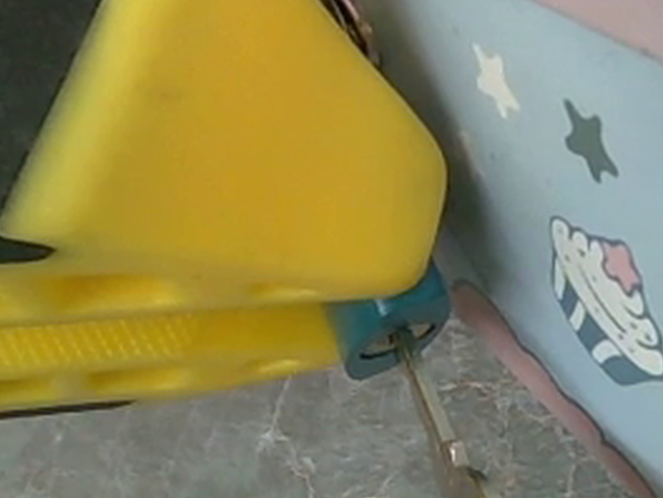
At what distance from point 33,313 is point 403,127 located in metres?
0.036

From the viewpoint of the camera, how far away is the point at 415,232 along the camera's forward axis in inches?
3.73

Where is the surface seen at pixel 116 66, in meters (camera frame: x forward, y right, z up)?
(0.076, -0.016, 0.014)

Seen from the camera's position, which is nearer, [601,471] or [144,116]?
[144,116]

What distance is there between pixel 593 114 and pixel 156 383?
0.215ft

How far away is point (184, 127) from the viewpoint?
3.09 inches

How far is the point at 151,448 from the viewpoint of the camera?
9.93 inches

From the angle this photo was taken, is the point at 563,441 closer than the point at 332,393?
Yes

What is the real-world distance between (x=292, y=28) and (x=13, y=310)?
3.4 cm

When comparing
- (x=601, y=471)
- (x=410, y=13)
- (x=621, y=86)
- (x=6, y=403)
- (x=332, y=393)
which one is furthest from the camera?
(x=332, y=393)

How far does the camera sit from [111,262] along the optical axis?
78 mm

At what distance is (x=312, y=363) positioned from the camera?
0.374 feet

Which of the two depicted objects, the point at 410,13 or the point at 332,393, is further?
the point at 332,393

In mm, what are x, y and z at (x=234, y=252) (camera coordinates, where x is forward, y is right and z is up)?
(82, -7, 0)

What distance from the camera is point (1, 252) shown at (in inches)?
2.91

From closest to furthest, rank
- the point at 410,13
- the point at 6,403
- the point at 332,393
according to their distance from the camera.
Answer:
the point at 410,13 → the point at 6,403 → the point at 332,393

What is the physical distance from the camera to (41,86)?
75 mm

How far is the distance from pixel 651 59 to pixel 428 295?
4.5cm

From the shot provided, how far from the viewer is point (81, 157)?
74mm

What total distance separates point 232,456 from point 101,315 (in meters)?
0.149

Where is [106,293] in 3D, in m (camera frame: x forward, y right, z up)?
(0.088, -0.019, -0.004)

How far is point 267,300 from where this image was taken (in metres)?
0.090
